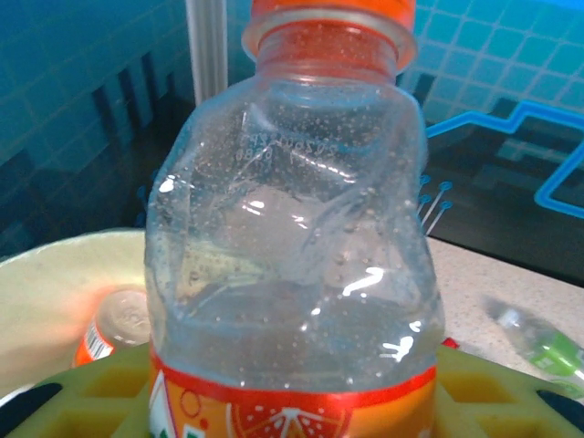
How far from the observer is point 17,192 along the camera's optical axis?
0.31 metres

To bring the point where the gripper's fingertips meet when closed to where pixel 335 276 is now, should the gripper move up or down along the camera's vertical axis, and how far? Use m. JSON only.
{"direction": "up", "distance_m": 0.023}

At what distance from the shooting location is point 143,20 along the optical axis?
1.305 feet

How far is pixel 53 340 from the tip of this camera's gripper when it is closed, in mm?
291

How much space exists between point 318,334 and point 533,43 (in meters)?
0.50

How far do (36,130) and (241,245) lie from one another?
336mm

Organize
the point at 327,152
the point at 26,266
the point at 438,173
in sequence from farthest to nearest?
the point at 438,173, the point at 26,266, the point at 327,152

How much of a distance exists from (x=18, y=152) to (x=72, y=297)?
13.6cm

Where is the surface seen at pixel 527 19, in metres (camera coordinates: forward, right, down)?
(0.400, 0.269, -0.226)

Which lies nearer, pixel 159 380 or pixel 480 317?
pixel 159 380

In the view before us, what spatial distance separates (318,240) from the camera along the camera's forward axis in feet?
0.23

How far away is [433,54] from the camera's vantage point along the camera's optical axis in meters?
0.46

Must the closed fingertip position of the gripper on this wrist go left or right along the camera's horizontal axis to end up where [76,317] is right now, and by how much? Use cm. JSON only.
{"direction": "left", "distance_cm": 18.3}

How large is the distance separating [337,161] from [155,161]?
492 millimetres

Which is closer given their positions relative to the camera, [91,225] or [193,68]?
[91,225]

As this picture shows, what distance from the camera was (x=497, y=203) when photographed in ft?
1.93

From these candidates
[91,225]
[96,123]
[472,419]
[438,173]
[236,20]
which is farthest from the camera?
[438,173]

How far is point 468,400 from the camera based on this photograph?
0.07 m

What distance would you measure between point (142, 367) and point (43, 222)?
0.36m

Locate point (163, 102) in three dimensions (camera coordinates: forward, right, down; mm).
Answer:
(489, -177, -160)

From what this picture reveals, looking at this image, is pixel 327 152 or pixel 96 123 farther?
pixel 96 123

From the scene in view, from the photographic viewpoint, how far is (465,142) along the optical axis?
1.737 ft

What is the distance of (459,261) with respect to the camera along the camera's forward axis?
655 millimetres

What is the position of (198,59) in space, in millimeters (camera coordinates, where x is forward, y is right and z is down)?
(521, -138, -234)

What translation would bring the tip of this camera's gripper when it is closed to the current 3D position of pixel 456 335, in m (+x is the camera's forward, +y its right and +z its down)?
(0.466, 0.260, 0.151)

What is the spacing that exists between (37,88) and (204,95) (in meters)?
0.29

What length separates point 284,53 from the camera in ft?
0.30
